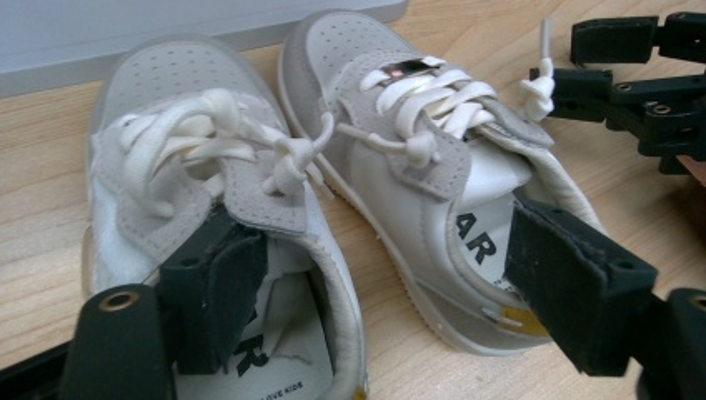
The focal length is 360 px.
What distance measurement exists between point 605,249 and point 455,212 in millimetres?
40

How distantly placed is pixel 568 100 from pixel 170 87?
0.582 feet

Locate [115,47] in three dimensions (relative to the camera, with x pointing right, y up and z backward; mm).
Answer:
(-105, 68, -159)

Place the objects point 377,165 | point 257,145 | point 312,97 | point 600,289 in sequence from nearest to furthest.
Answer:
point 600,289, point 257,145, point 377,165, point 312,97

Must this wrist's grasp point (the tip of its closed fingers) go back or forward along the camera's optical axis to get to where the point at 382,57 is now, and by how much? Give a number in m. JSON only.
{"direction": "forward", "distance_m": 0.020}

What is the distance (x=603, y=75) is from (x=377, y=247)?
0.131 m

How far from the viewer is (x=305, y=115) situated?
0.470ft

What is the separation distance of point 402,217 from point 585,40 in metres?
0.180

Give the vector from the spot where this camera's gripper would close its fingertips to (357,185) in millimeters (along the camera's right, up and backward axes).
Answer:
(-8, 13, -21)

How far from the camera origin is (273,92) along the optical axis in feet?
0.576

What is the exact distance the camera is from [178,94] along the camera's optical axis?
0.122m

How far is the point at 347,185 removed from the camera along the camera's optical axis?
0.467 feet

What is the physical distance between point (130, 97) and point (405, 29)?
0.506 feet

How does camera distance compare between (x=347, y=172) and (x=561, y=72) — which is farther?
(x=561, y=72)

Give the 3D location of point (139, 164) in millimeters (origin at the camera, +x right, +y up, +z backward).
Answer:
(-46, 8, -76)

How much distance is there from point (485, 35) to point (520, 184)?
14.2cm

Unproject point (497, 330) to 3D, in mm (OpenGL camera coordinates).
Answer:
(46, -42, -116)

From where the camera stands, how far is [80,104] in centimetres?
15.5

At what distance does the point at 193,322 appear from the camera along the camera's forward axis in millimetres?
66

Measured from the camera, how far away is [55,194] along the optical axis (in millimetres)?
141

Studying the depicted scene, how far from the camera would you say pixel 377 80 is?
123 millimetres

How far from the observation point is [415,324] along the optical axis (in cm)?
14.9

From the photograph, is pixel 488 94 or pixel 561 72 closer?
pixel 488 94

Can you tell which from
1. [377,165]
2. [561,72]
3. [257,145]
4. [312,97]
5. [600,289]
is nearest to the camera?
[600,289]

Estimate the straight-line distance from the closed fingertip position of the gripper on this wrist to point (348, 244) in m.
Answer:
0.045

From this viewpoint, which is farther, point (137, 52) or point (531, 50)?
point (531, 50)

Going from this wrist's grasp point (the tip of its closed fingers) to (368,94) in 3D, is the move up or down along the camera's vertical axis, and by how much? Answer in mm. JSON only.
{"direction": "up", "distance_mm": 43}
